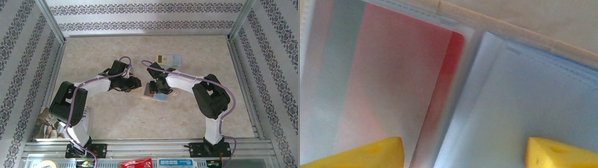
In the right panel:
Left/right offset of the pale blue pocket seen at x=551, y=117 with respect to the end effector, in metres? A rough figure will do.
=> 0.03 metres right
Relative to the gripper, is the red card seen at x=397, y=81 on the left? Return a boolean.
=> True
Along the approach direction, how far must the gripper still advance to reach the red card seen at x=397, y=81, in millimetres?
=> 9 millimetres
